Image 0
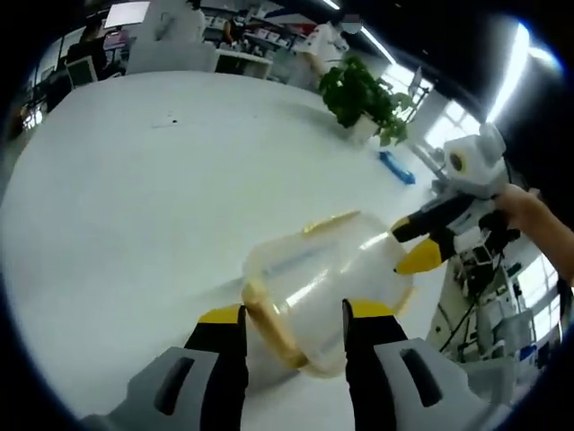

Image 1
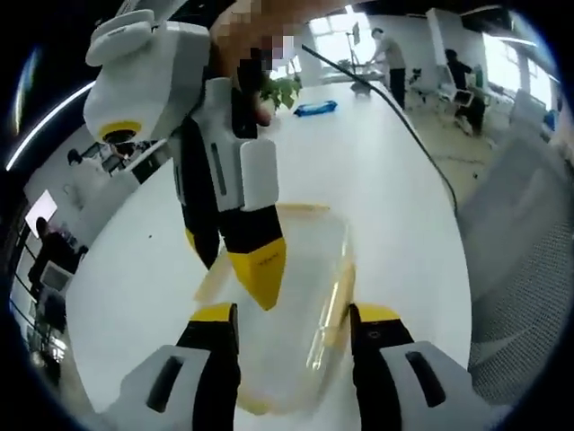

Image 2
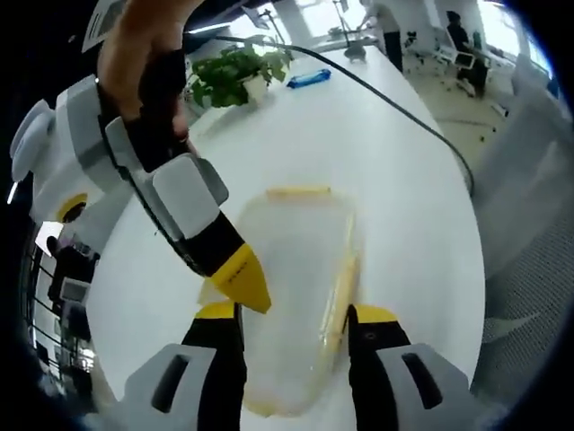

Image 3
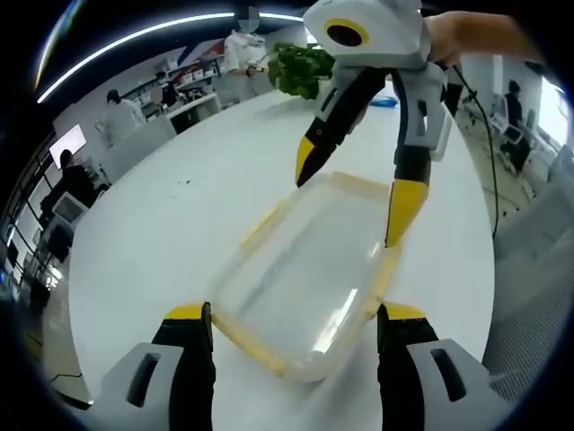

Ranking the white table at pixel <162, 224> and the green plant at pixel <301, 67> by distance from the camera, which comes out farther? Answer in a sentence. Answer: Of the white table at pixel <162, 224> and the green plant at pixel <301, 67>, the one with the larger depth is the green plant.
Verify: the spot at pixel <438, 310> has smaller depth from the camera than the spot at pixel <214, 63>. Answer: yes
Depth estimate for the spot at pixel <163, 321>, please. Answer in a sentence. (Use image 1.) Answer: The spot at pixel <163, 321> appears at a camera distance of 20.5 cm.
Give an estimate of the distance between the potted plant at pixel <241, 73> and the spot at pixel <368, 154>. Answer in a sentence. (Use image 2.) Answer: Measured point to point, the potted plant at pixel <241, 73> and the spot at pixel <368, 154> are 53.7 cm apart.
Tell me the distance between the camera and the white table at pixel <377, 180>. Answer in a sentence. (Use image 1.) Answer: The scene depth at the white table at pixel <377, 180> is 29.8 cm.
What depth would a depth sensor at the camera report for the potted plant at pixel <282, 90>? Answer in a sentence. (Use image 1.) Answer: The camera is separated from the potted plant at pixel <282, 90> by 66.8 cm.
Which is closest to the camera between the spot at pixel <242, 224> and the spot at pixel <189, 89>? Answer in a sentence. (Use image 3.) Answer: Looking at the spot at pixel <242, 224> and the spot at pixel <189, 89>, the camera sits closer to the spot at pixel <242, 224>.
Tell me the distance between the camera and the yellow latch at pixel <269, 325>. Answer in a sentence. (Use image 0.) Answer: The distance from the camera to the yellow latch at pixel <269, 325> is 10.0 cm.
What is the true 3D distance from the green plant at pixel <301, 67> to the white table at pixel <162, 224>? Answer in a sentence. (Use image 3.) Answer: The actual distance between the green plant at pixel <301, 67> and the white table at pixel <162, 224> is close to 62.7 cm.
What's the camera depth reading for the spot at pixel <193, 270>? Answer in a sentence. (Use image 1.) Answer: Looking through the camera, the spot at pixel <193, 270> is about 26.5 cm away.
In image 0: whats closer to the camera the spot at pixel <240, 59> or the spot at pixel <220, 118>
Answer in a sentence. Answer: Of the spot at pixel <240, 59> and the spot at pixel <220, 118>, the shallower in depth is the spot at pixel <220, 118>.
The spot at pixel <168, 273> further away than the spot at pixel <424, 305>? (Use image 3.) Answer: yes
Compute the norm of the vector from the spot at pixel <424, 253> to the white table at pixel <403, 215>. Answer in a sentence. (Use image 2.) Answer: The distance separating the spot at pixel <424, 253> and the white table at pixel <403, 215> is roughly 5.2 cm.
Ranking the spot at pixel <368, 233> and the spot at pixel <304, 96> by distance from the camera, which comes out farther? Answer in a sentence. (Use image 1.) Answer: Between the spot at pixel <368, 233> and the spot at pixel <304, 96>, the more distant from the lens is the spot at pixel <304, 96>.
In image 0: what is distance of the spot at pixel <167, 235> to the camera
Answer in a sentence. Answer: The camera sees the spot at pixel <167, 235> at a depth of 17.7 cm.
